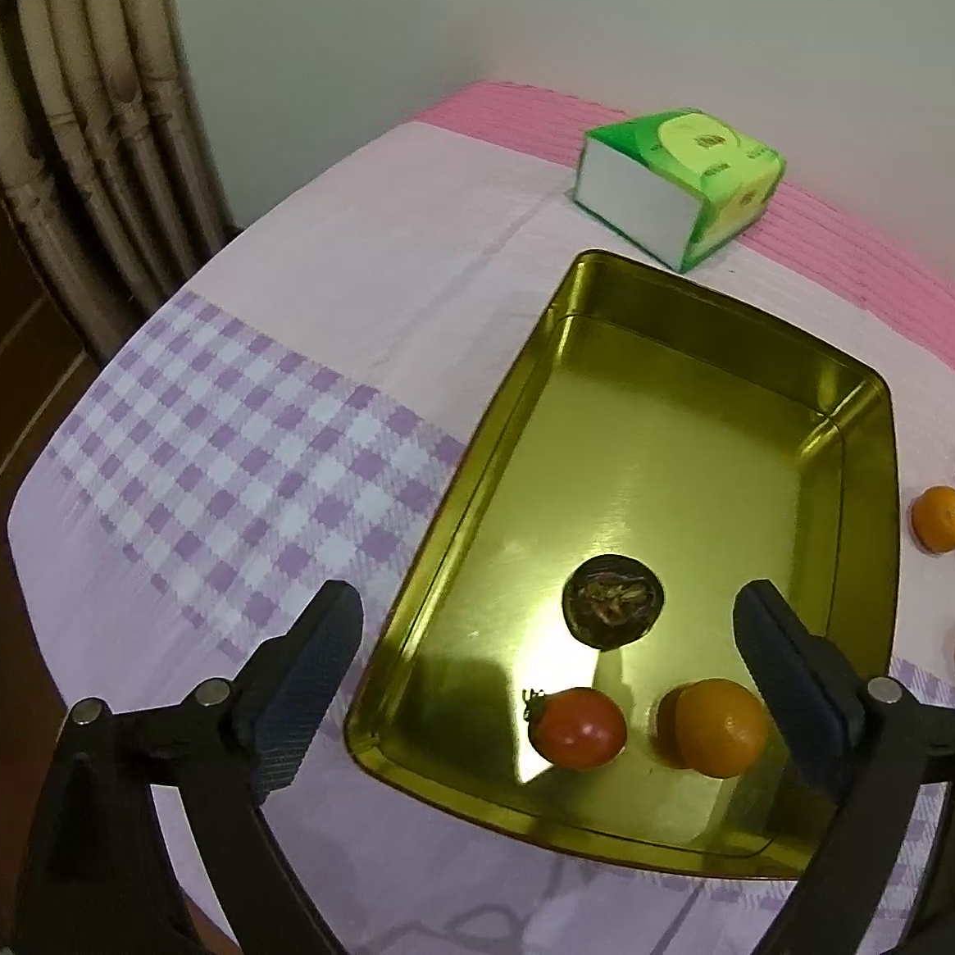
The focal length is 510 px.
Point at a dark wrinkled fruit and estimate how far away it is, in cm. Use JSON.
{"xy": [613, 598], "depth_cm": 17.9}
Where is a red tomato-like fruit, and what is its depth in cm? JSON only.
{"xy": [576, 727], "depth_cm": 15.0}
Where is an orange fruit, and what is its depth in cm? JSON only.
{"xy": [941, 520], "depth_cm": 21.5}
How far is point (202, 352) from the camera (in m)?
0.232
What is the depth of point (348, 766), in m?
0.153
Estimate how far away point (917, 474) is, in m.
0.256
